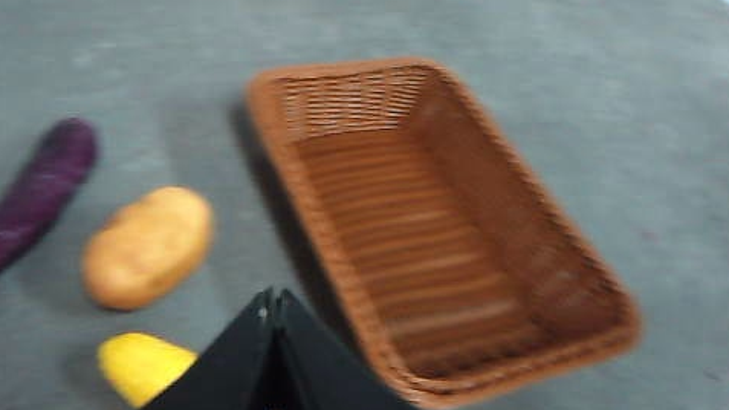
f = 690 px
Q: How far do I shift left or right to line up with the basket at column 447, row 225, in cm?
A: 13.9 to the right
Q: left/right + up/down from the gripper's centerline to the yellow vegetable at column 142, row 366
Measure in cm.
A: 7.4 to the left and 16.8 down
Q: Which way must you shift to be aligned with the potato at column 149, row 245: left or right?
A: left
